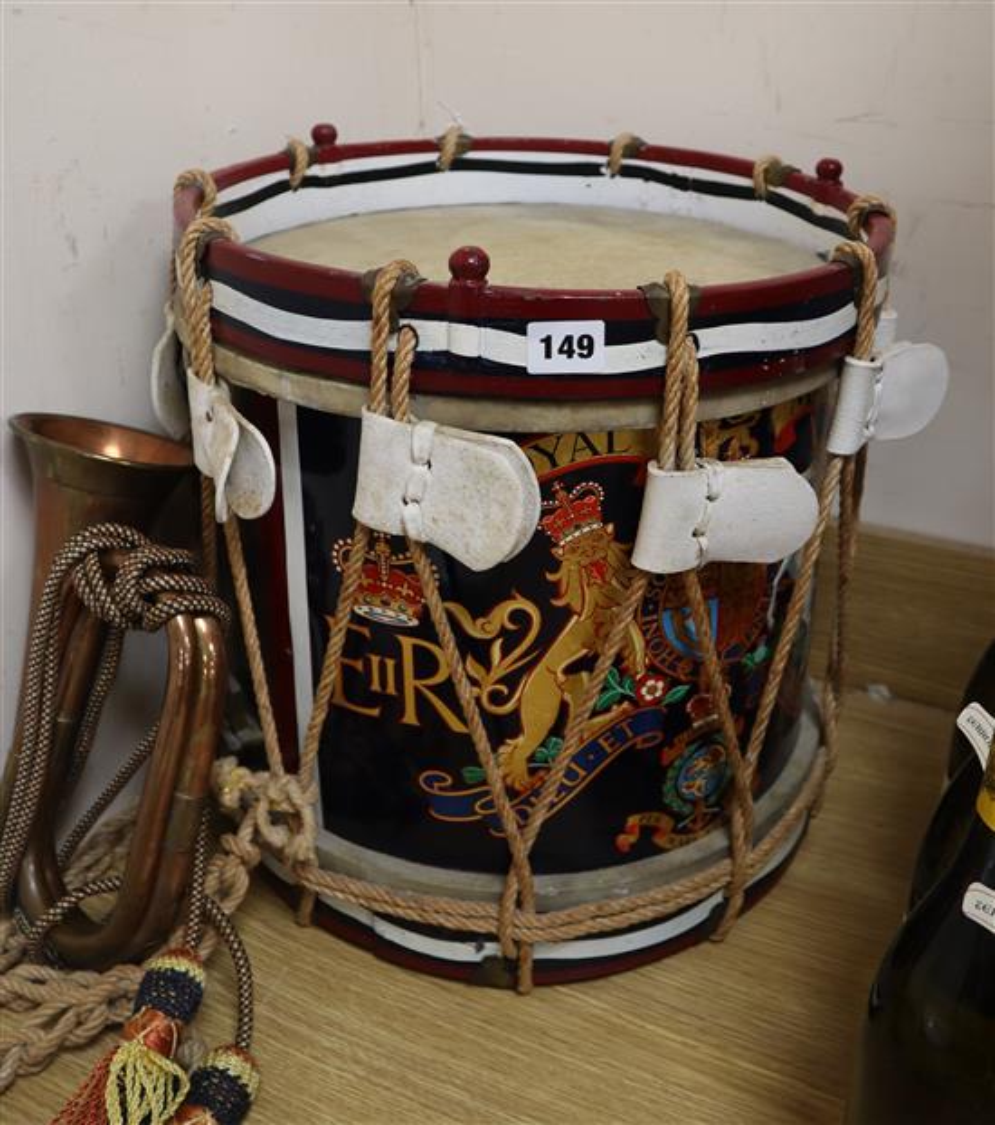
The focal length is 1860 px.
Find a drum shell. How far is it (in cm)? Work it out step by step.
Location: (516, 655)
Edges: (272, 655), (804, 655)
Size in the image = 804 − 272 = 532 px
Actual size ≈ 31.7 cm
Depth = focal length × actual size ÷ size in the image = 1860 × 31.7 ÷ 532 = 110.8 cm
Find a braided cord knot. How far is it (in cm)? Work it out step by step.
Location: (142, 585)
Edges: (71, 570), (227, 606)
Size in the image = √((227 − 71)² + (606 − 570)²) = 160 px
Actual size ≈ 9.4 cm
Depth = focal length × actual size ÷ size in the image = 1860 × 9.4 ÷ 160 = 109.3 cm
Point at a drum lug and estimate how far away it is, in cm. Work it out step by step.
Location: (722, 514)
Edges: (639, 529), (814, 500)
Size in the image = √((814 − 639)² + (529 − 500)²) = 177 px
Actual size ≈ 9.9 cm
Depth = focal length × actual size ÷ size in the image = 1860 × 9.9 ÷ 177 = 104.0 cm
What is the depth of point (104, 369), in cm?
123.1
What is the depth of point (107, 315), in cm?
122.3
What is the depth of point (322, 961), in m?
1.20
